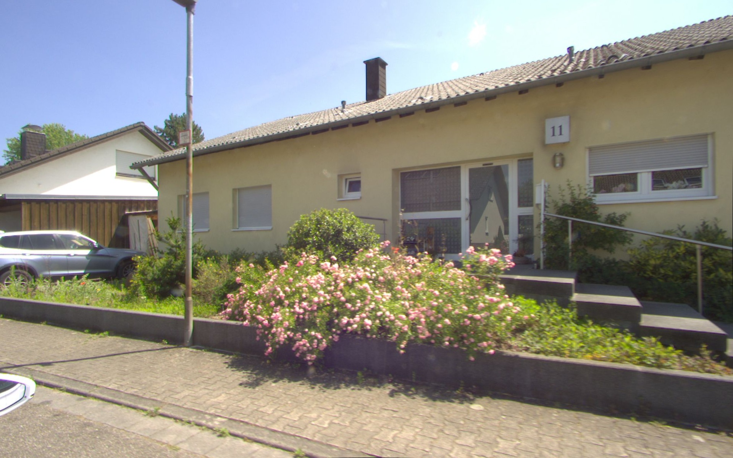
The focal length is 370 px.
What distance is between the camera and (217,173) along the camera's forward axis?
11.7 meters

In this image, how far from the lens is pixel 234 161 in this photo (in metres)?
11.3

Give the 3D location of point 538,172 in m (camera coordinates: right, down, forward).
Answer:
(3.16, -1.12, 6.93)

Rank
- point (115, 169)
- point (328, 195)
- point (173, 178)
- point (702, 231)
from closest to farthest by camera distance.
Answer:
point (702, 231) → point (328, 195) → point (173, 178) → point (115, 169)

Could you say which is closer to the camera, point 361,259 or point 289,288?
point 289,288

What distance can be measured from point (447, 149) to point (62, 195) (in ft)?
55.7

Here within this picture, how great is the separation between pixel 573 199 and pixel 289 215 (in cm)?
671

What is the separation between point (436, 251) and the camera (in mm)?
8348

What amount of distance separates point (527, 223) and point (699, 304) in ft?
9.52

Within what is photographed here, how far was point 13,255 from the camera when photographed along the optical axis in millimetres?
9949

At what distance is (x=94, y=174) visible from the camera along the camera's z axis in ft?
56.4

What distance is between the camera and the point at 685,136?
19.1ft

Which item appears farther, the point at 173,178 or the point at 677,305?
the point at 173,178

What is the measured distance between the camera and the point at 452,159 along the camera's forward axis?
25.5 ft

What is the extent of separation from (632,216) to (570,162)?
4.27 feet

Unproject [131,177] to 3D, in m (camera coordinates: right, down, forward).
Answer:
(-11.66, -2.77, 18.53)

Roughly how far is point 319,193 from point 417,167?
8.86 ft

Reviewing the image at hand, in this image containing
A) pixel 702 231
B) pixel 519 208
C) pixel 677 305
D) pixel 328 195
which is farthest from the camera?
pixel 328 195

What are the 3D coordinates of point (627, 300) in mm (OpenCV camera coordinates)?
(2958, 704, 4254)

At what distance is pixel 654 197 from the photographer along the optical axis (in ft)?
20.3

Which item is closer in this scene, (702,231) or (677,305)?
(677,305)

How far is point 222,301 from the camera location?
653 cm

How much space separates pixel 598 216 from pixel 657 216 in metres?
0.88
